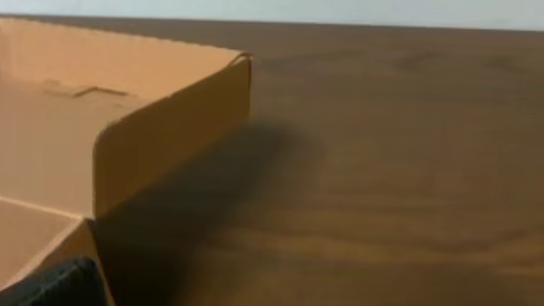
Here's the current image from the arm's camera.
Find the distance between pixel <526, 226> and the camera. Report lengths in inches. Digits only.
13.1
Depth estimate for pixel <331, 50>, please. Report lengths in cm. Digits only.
55.7
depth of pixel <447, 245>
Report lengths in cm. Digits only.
32.9
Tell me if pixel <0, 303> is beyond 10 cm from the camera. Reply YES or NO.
NO.
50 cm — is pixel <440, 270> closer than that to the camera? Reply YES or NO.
YES.
